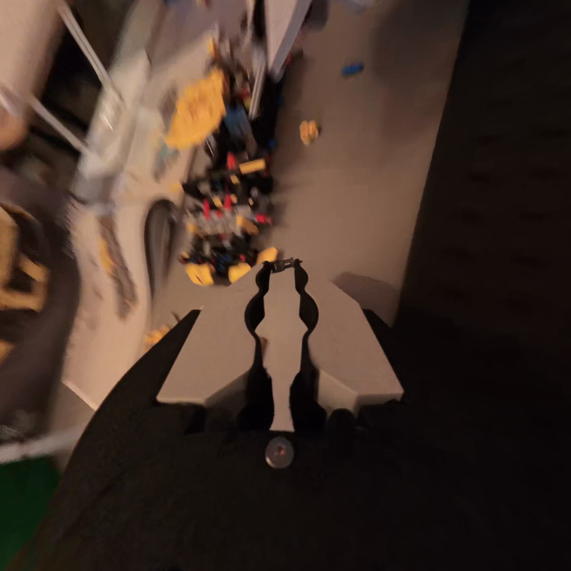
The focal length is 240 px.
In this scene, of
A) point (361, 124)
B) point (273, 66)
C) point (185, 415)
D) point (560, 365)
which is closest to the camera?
point (185, 415)

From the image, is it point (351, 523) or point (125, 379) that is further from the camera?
point (125, 379)

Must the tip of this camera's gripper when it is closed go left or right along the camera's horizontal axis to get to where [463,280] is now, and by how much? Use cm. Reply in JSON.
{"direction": "right", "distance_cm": 9.1}

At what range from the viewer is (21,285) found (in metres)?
0.35

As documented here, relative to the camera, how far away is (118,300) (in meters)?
0.32

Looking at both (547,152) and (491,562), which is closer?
(491,562)

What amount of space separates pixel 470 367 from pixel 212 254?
7.72 inches

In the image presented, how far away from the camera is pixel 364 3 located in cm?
12.9

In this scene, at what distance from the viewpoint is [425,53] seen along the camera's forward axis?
176mm

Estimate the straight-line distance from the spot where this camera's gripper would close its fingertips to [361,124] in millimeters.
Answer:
136

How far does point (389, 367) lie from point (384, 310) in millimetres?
92

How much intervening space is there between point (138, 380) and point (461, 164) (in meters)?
0.18

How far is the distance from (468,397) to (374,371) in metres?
0.08

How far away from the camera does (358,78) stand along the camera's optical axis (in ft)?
0.66

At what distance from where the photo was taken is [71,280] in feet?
1.31

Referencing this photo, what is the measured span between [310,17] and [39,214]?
45.5 centimetres

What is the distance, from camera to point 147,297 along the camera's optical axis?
0.28m

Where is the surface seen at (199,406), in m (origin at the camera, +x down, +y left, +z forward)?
(0.032, 0.022, 0.062)

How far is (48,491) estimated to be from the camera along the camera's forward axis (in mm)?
297

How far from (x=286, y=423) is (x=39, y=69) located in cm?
53.3

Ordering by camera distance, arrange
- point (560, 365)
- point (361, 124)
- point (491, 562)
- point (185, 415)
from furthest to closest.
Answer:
point (361, 124), point (560, 365), point (185, 415), point (491, 562)

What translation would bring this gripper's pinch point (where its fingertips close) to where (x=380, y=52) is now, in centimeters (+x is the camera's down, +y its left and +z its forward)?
(-17.7, -7.8, 4.4)

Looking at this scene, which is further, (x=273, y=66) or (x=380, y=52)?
(x=380, y=52)

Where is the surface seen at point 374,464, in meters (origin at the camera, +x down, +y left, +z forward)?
(0.036, -0.018, 0.048)

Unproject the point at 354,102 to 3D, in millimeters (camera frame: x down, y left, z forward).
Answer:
(-152, -57, 200)

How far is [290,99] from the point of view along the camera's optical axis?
0.782 ft

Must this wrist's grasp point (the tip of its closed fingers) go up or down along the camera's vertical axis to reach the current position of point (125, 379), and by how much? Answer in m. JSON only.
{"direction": "down", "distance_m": 0.041}
